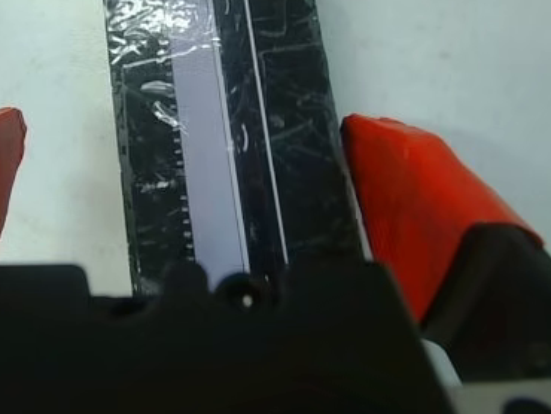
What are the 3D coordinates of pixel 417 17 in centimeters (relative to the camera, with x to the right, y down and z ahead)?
(4.0, -5.4, 13.4)

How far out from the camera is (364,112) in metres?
0.13

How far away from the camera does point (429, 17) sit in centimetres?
13.4

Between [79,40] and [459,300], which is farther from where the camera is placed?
[79,40]

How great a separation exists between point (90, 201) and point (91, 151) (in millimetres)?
15

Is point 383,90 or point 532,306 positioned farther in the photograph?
point 383,90

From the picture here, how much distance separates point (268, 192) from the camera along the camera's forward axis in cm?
10.3

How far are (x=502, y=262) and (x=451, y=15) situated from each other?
8.5cm

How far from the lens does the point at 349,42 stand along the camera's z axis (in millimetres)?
132

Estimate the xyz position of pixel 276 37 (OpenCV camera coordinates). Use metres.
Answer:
(0.000, -0.040, 0.105)

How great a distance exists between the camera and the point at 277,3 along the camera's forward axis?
0.11m

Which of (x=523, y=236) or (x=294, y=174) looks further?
(x=294, y=174)

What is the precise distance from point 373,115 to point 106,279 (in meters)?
0.09

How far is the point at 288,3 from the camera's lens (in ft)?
0.35

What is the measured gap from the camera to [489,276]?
0.08 meters

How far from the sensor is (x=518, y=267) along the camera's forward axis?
3.01 inches

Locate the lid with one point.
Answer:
(221, 125)
